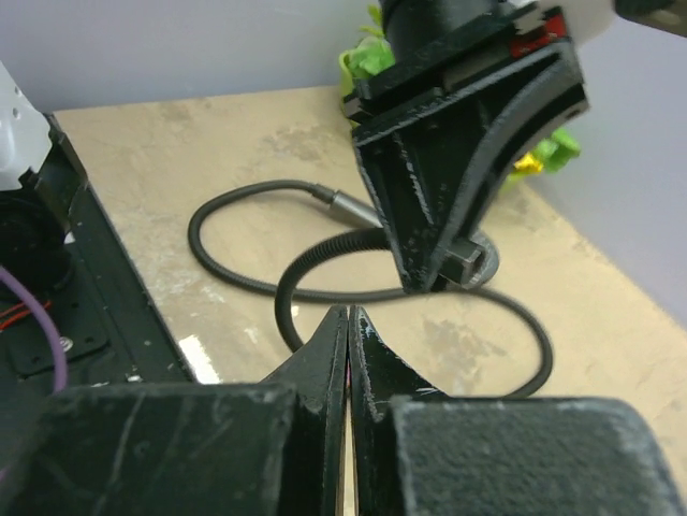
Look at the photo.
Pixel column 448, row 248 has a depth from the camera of 20 cm.
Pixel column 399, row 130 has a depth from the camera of 19 cm.
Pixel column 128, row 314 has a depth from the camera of 41 cm.
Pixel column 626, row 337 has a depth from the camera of 63 cm.
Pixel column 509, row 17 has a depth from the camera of 16 cm.
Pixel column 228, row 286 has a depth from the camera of 46 cm.
